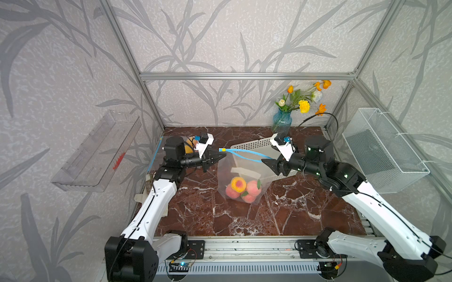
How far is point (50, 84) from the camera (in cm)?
52.6
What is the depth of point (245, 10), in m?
0.754
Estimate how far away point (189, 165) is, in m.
0.635
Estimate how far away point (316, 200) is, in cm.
89.4
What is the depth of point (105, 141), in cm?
74.4
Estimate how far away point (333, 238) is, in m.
0.630
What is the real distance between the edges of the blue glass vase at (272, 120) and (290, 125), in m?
0.120
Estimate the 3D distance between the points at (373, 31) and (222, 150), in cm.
89.8
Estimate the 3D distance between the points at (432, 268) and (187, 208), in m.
0.834
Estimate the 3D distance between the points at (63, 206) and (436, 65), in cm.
134.7
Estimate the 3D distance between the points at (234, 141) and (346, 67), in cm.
76.6
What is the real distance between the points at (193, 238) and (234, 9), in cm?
103.4
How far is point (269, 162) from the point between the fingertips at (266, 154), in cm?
7.3
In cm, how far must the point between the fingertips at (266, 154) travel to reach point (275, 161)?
9.0
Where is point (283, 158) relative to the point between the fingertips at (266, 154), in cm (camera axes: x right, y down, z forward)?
3.9, 0.7, -9.3
